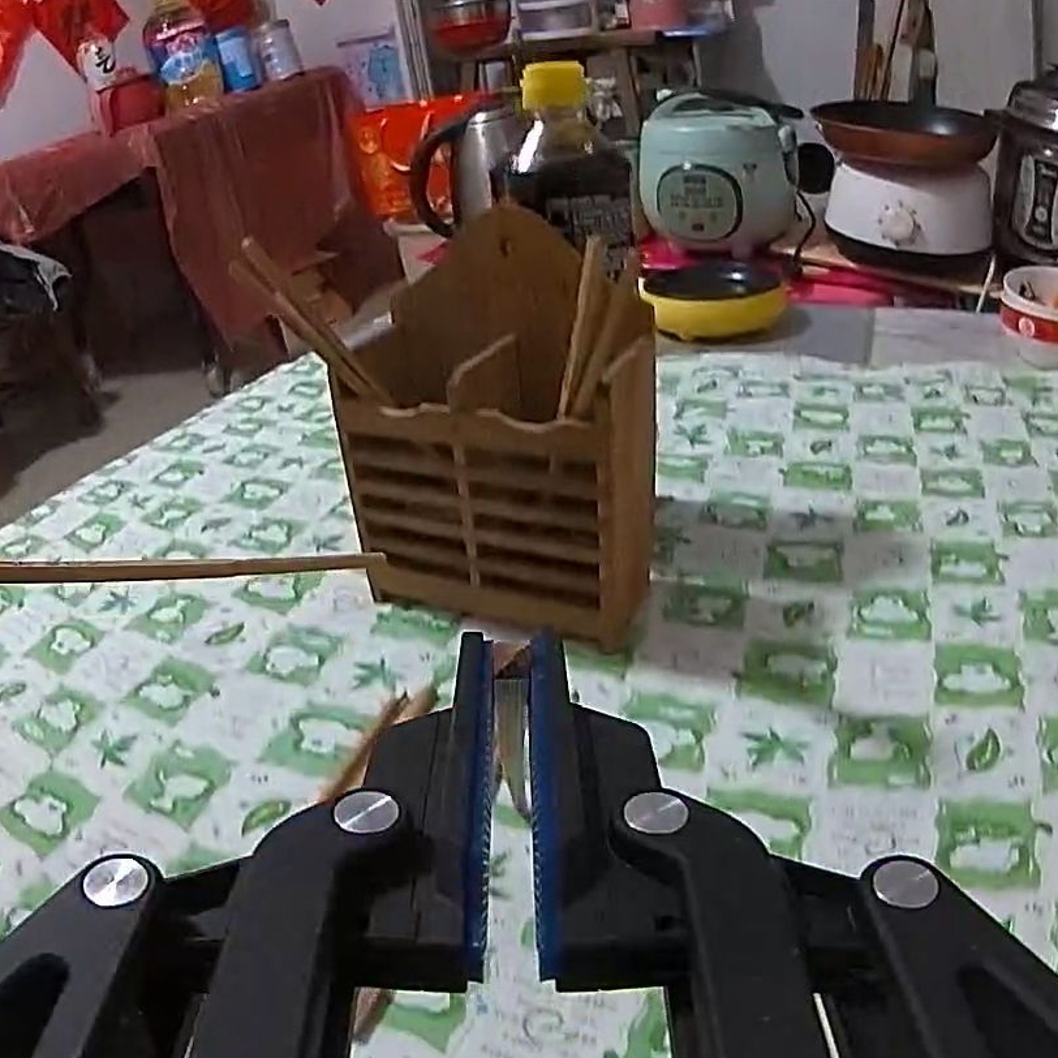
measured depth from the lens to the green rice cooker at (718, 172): 95.7 centimetres
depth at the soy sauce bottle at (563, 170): 37.5 centimetres
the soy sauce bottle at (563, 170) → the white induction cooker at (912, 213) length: 66.7 centimetres
